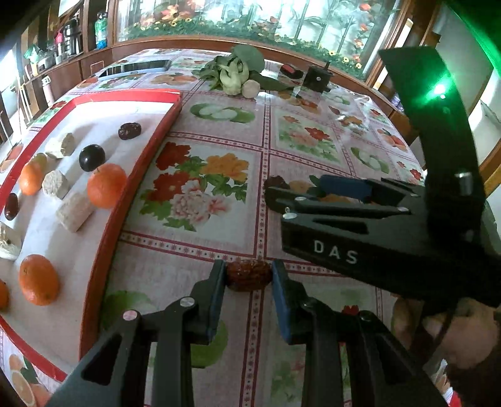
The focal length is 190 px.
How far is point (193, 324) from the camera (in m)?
0.066
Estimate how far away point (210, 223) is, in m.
0.143
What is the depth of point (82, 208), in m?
0.104
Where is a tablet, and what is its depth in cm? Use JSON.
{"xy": [135, 67], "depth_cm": 27.2}
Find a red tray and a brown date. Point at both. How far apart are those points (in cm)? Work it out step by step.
Red tray: at (132, 180), depth ≈ 11.8 cm
Brown date: at (249, 275), depth ≈ 10.9 cm
Gap in the image plane ≈ 10.2 cm
Depth gap = 11.8 - 10.9 = 0.9 cm
Distance = sqrt(gap in the image plane^2 + depth gap^2) = sqrt(10.2^2 + 0.9^2) = 10.2 cm
